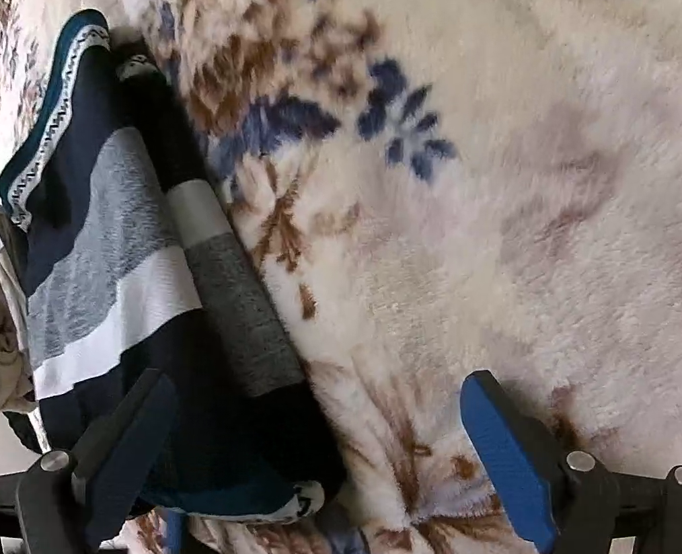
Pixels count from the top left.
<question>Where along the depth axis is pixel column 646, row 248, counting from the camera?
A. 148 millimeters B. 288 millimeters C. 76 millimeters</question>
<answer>C</answer>
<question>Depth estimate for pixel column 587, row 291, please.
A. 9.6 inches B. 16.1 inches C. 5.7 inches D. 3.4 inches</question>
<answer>D</answer>
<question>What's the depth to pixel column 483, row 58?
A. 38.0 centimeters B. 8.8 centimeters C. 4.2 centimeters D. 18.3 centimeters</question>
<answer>B</answer>
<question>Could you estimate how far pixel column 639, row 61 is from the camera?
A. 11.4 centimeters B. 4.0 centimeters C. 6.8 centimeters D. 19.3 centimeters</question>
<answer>C</answer>
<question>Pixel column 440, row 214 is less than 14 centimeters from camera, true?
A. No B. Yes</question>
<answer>B</answer>
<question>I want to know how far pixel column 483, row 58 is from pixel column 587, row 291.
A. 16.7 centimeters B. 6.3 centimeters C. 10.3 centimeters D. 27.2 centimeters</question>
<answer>B</answer>
